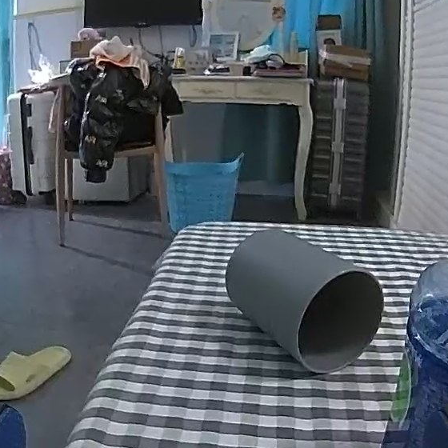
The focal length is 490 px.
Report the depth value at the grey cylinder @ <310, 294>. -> 28.0 cm
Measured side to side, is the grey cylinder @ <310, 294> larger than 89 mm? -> no
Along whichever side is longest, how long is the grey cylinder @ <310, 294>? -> 11.3 cm
